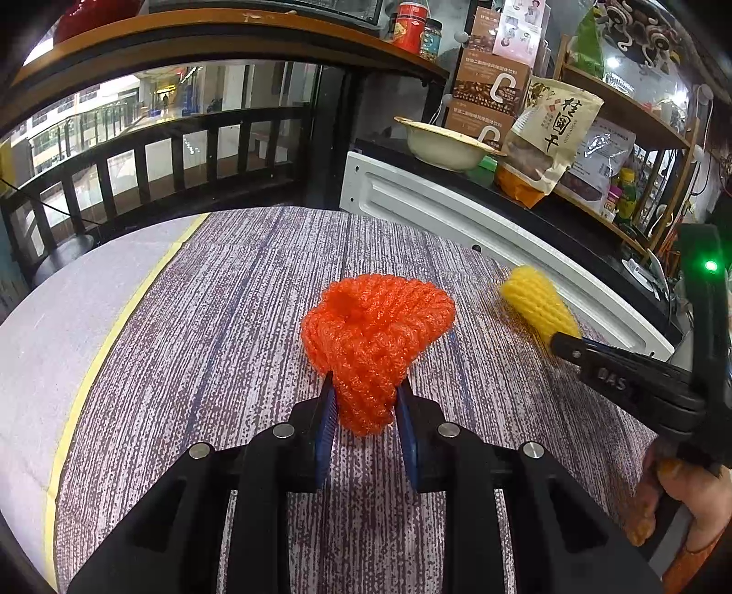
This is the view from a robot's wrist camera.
I'd like to know which is nearer the camera: the spot at pixel (x=210, y=151) or the spot at pixel (x=216, y=215).
The spot at pixel (x=216, y=215)
What's the front-to-back distance from the spot at pixel (x=408, y=403) to the spot at pixel (x=153, y=147), relative to the camera, in cm?
53.6 centimetres
How far from the camera would you say the spot at pixel (x=588, y=198) is, in cm?
44.4 centimetres
How far is the spot at pixel (x=210, y=151) from the spot at pixel (x=408, y=403), in cm?
111.4 centimetres
